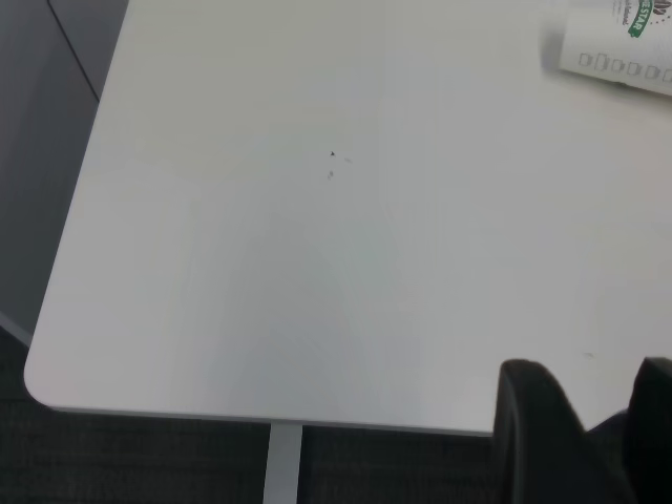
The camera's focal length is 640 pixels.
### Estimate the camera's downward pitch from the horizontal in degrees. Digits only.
64

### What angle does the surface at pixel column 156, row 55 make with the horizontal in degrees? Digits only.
0

